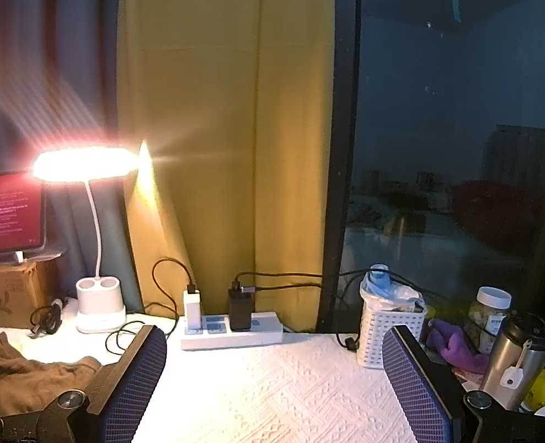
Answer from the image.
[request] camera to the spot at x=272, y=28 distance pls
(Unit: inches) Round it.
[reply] 17 in
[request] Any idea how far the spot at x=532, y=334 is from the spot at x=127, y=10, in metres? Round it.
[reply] 0.69 m
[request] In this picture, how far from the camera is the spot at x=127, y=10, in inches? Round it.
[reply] 15 in
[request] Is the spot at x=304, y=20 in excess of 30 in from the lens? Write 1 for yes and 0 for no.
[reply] 0
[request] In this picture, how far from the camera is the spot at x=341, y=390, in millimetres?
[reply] 465 mm
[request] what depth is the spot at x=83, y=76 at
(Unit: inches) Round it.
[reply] 18 in
